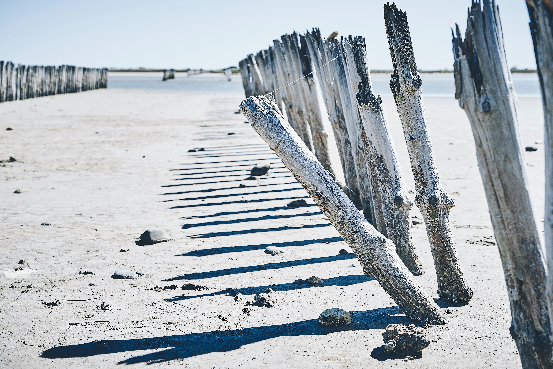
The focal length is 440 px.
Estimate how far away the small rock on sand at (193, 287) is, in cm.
385.5
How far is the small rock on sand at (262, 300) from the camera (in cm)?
355.1
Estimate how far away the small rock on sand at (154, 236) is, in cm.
499.2
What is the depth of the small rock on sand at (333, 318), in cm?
315.8
